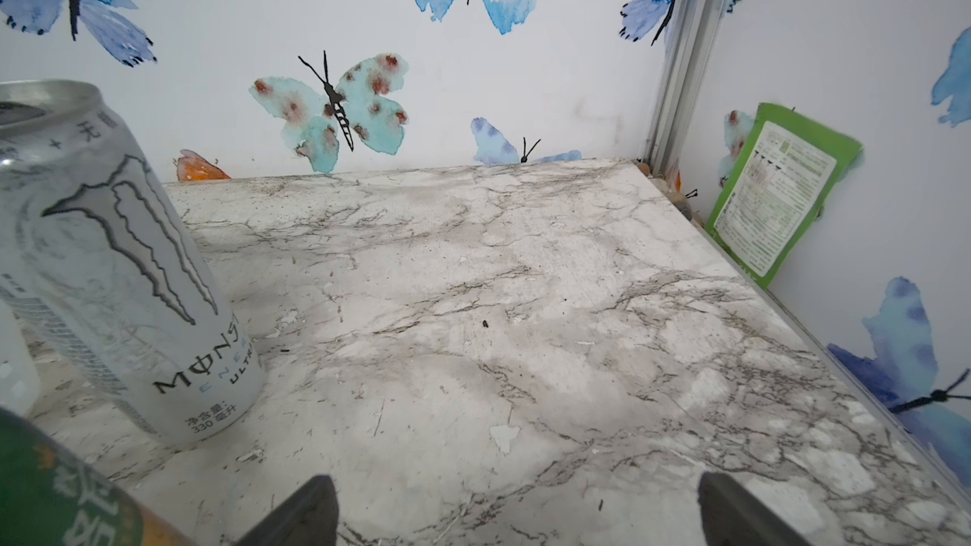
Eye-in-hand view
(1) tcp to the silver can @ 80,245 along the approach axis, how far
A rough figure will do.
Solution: I'd say 2 in.
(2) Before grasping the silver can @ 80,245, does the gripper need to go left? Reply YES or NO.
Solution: YES
